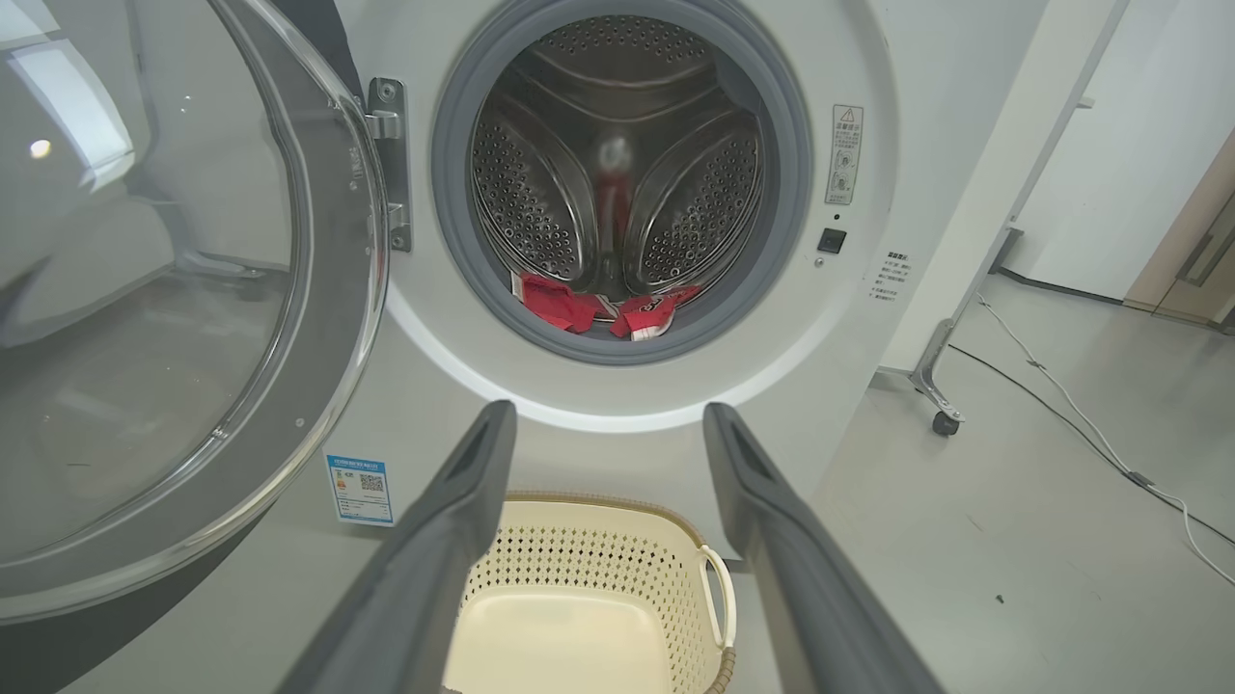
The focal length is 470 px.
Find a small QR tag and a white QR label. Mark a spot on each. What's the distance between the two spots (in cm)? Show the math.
Small QR tag: pixel (358, 475), depth ≈ 56.3 cm
White QR label: pixel (846, 114), depth ≈ 38.8 cm
Gap across the image ≈ 60.9 cm
Depth gap = 56.3 − 38.8 = 17.5 cm
Straight-line distance = √(gap across the image² + depth gap²) = √(60.9² + 17.5²) = 63.4 cm
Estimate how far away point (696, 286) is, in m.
0.484
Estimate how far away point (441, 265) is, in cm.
44.9
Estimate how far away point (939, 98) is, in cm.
36.9
